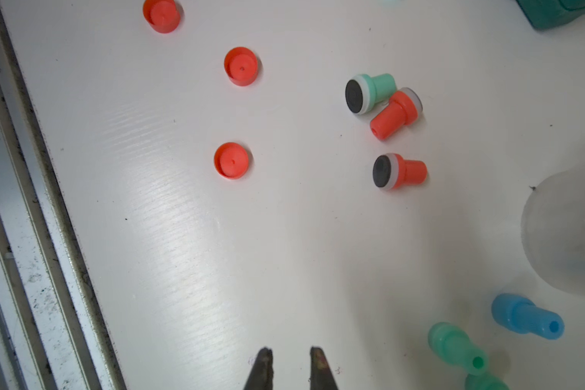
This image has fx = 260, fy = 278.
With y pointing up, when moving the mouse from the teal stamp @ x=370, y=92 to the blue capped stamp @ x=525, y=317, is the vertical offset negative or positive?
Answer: negative
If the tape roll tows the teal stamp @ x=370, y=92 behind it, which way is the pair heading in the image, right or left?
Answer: right
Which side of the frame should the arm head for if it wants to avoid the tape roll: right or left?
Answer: left
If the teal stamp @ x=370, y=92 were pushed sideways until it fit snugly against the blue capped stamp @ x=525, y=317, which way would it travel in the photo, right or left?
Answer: right
